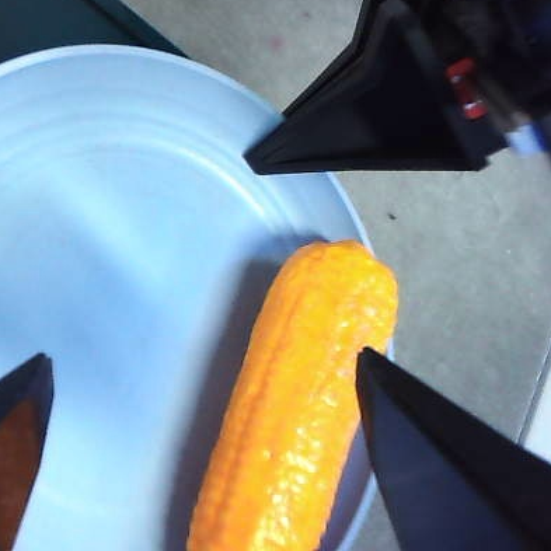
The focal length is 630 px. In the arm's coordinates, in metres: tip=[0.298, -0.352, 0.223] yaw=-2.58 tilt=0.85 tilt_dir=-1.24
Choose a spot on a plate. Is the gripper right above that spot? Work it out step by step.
Plate: at (73, 211)
Spot straight below the gripper: (121, 446)
Error right in the picture ≈ -0.027 m
Error up in the picture ≈ 0.085 m
Picture right, in the arm's axes = (cos(yaw), sin(yaw)) = (cos(-2.58), sin(-2.58)) = (-0.846, -0.533)
Picture up, in the arm's axes = (-sin(yaw), cos(yaw)) = (0.533, -0.846)
Move = error right · picture right + error up · picture up = -0.027 · (-0.846, -0.533) + 0.085 · (0.533, -0.846) = (0.068, -0.058) m
Target = tip + move = (0.298, -0.352) + (0.068, -0.058) = (0.366, -0.410) m
Distance to move = √(0.068² + (-0.058)²) = 0.089 m
Lined up (within 0.02 m)? 0.089 ≥ 0.02, so no
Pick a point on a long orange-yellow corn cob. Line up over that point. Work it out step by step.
Long orange-yellow corn cob: at (290, 418)
Spot straight below the gripper: (121, 446)
Error right in the picture ≈ 0.057 m
Error up in the picture ≈ 0.008 m
Picture right, in the arm's axes = (cos(yaw), sin(yaw)) = (cos(-2.58), sin(-2.58)) = (-0.846, -0.533)
Picture up, in the arm's axes = (-sin(yaw), cos(yaw)) = (0.533, -0.846)
Move = error right · picture right + error up · picture up = 0.057 · (-0.846, -0.533) + 0.008 · (0.533, -0.846) = (-0.044, -0.037) m
Target = tip + move = (0.298, -0.352) + (-0.044, -0.037) = (0.254, -0.389) m
Distance to move = √((-0.044)² + (-0.037)²) = 0.057 m
Lined up before the move (within 0.02 m)? 0.057 ≥ 0.02, so no
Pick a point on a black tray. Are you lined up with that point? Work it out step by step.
Black tray: at (17, 0)
Spot straight below the gripper: (121, 446)
Error right in the picture ≈ -0.068 m
Error up in the picture ≈ 0.246 m
Picture right, in the arm's axes = (cos(yaw), sin(yaw)) = (cos(-2.58), sin(-2.58)) = (-0.846, -0.533)
Picture up, in the arm's axes = (-sin(yaw), cos(yaw)) = (0.533, -0.846)
Move = error right · picture right + error up · picture up = -0.068 · (-0.846, -0.533) + 0.246 · (0.533, -0.846) = (0.189, -0.172) m
Target = tip + move = (0.298, -0.352) + (0.189, -0.172) = (0.487, -0.524) m
Distance to move = √(0.189² + (-0.172)²) = 0.256 m
Lined up (within 0.02 m)? 0.256 ≥ 0.02, so no
